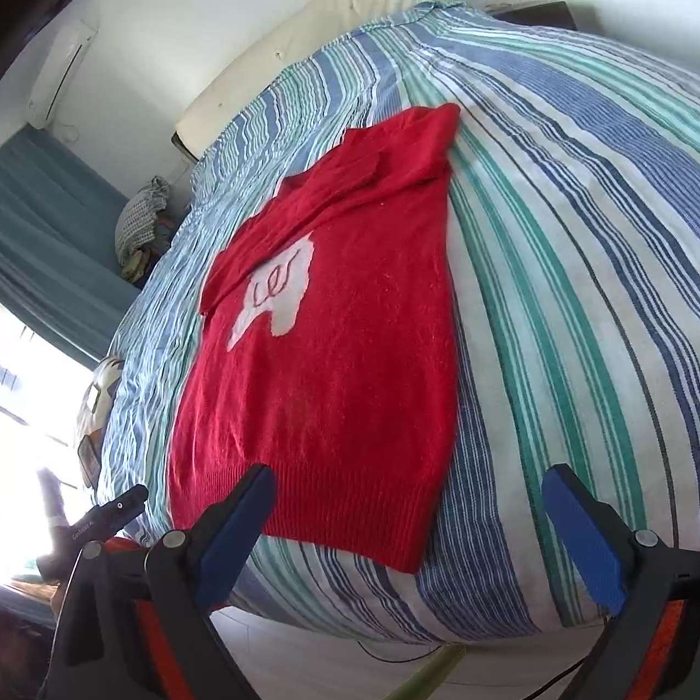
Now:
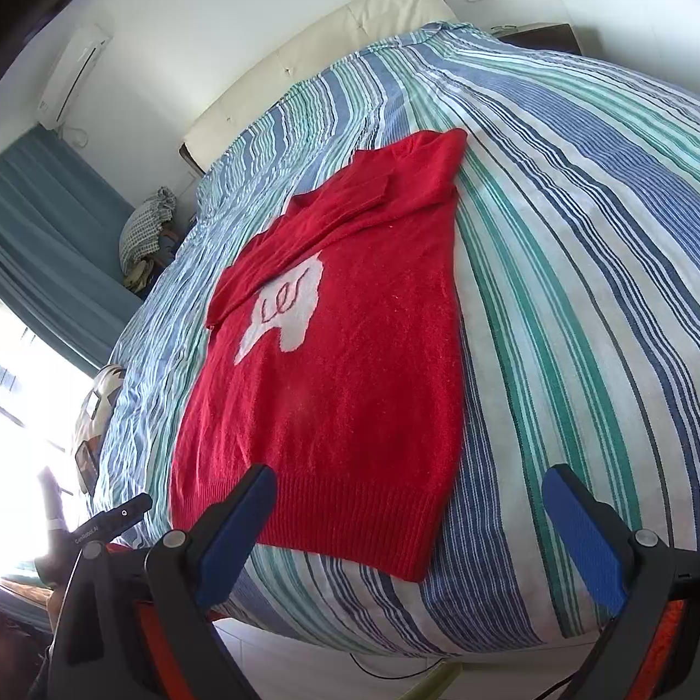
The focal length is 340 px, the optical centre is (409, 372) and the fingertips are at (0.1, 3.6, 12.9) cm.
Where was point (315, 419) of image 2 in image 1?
[306, 405]
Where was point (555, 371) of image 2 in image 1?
[553, 351]
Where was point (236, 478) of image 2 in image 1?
[231, 468]
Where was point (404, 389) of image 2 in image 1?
[396, 371]
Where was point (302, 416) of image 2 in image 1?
[293, 402]
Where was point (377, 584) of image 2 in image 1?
[373, 575]
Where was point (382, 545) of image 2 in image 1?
[376, 535]
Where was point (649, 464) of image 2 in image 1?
[653, 450]
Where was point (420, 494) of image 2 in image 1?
[413, 483]
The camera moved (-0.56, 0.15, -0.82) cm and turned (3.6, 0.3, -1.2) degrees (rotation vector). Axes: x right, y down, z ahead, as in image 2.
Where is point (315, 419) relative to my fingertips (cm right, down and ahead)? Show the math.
Match in image 1: (306, 405)
Lens distortion: small
With the camera's turn undone = (306, 405) rotated by (-3.6, -0.3, 1.2) degrees = (302, 425)
Parallax in x = 302 - 315 = -13 px
Pixels from centre = 302 - 409 = -107 px
Depth = (focal length × move right - pixels from centre × move ahead) / parallax = (340 × (-0.56) - (-107) × (-0.82)) / (-13) = (-190.4 - 87.74) / (-13) = -278.14 / (-13) = 21.4 cm
Right of the camera ≈ -6.2 cm
Down from the camera ≈ 3.1 cm
Offset = (right, down, depth) - fingertips = (-6.2, 3.1, 21.4) - (0.1, 3.6, 12.9) = (-6.3, -0.5, 8.5) cm
Would closing now pinch that exact spot? no
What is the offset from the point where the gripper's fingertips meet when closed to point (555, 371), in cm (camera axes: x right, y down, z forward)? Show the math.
Match in image 1: (553, 351)
Lens distortion: small
With the camera's turn undone = (553, 351) rotated by (-3.6, -0.3, 1.2) degrees = (551, 375)
Parallax in x = 551 - 555 = -4 px, too small to triangulate
Estimated depth ≈ 15.8 cm
Right of the camera ≈ 7.3 cm
Down from the camera ≈ -0.1 cm
Offset = (right, down, depth) - fingertips = (7.3, -0.1, 15.8) - (0.1, 3.6, 12.9) = (7.2, -3.7, 2.9) cm
Would closing now pinch that exact spot? no
